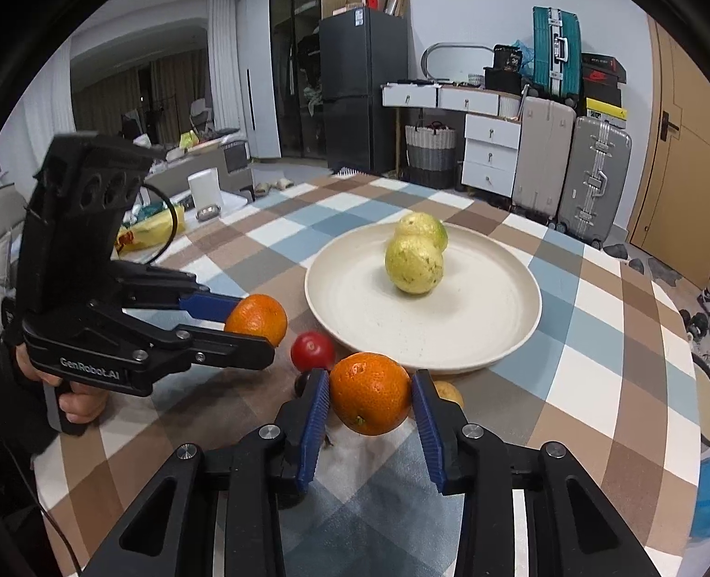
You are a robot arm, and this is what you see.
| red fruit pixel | x=313, y=351 |
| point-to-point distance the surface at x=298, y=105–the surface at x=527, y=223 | 123.7 inches. |
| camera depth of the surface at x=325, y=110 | 88.6 inches. |
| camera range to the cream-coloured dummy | Cream-coloured dummy not visible. |
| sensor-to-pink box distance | Not in this picture. |
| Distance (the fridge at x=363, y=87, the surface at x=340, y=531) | 95.7 inches. |
